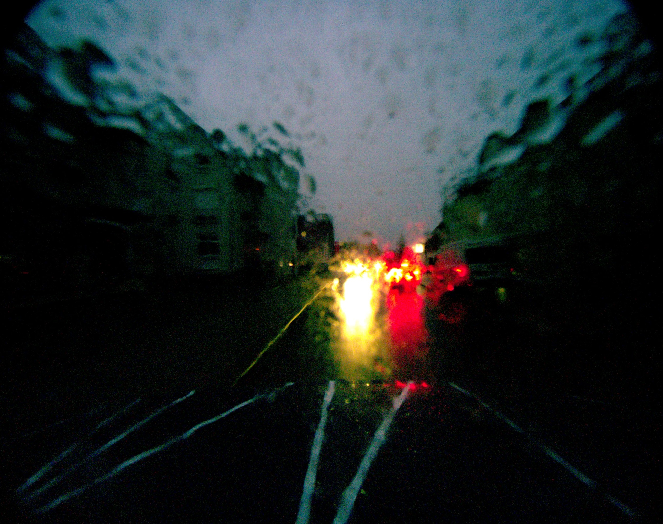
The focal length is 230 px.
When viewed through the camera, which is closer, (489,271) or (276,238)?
(489,271)

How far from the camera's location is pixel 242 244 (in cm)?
1749

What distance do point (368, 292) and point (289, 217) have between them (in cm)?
1376

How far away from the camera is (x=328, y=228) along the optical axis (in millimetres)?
34660

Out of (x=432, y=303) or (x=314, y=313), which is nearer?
(x=314, y=313)

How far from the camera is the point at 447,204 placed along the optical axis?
25032 millimetres

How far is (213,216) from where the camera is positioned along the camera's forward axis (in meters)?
16.7

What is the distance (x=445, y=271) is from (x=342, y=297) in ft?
19.9

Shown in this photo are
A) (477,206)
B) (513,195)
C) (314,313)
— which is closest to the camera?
(314,313)

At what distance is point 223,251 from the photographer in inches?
656

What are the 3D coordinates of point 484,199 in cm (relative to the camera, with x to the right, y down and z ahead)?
(1134, -484, 1738)

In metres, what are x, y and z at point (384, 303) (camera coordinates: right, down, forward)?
(2.09, 1.56, 9.40)

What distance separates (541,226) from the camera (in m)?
11.7

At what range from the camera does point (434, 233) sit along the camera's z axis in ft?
203

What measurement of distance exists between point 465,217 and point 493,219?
5.29 meters

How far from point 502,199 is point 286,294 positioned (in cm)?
1485

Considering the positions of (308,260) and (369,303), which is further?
(308,260)

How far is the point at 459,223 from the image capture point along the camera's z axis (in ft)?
71.9

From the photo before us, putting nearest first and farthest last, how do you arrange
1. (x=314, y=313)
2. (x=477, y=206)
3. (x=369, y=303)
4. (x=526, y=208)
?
1. (x=314, y=313)
2. (x=369, y=303)
3. (x=526, y=208)
4. (x=477, y=206)

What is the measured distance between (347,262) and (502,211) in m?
32.7

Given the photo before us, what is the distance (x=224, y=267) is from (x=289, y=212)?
895cm

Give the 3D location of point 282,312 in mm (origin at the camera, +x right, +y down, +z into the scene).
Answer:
(-1704, 1617, 7849)

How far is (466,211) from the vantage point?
2059cm
